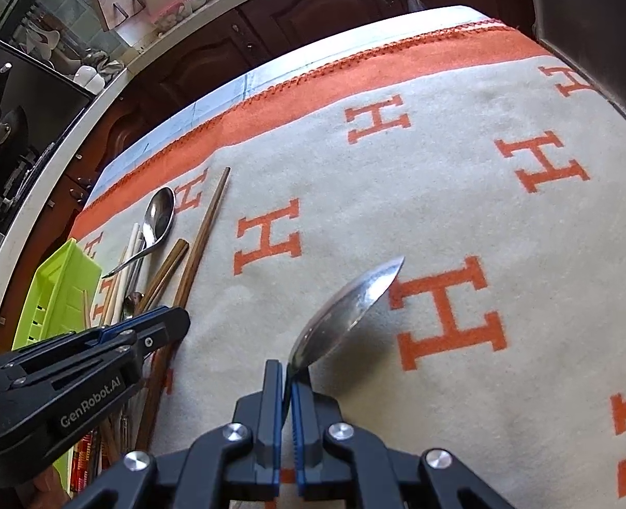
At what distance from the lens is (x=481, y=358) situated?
10.9 cm

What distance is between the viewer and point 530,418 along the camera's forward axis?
0.286ft

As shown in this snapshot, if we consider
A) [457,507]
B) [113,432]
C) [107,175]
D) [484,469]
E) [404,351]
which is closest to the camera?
[457,507]

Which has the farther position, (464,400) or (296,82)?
(296,82)

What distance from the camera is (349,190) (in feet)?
0.61

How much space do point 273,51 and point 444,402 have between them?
0.83 metres

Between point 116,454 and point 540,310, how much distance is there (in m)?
0.24

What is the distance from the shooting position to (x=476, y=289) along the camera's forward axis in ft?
0.41

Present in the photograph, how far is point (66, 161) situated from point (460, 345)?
0.68 metres

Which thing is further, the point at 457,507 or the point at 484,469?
the point at 484,469

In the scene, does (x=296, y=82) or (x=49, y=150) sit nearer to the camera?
(x=296, y=82)

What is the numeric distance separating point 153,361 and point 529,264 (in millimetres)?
222

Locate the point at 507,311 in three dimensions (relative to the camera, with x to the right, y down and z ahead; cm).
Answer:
(8.2, 2.2, 11.4)

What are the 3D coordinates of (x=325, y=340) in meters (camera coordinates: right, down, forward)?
(0.005, 0.031, 0.113)

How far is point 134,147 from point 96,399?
501mm

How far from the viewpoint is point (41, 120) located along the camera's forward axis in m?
0.64

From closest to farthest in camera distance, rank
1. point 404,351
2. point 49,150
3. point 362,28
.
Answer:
1. point 404,351
2. point 362,28
3. point 49,150

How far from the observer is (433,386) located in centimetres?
11.2

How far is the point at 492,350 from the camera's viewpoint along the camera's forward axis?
0.11 metres

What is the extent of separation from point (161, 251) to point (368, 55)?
0.27 meters

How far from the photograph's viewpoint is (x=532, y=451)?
0.262ft

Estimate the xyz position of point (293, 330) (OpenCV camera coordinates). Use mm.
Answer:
(-10, 37, 151)

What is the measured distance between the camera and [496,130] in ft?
0.54
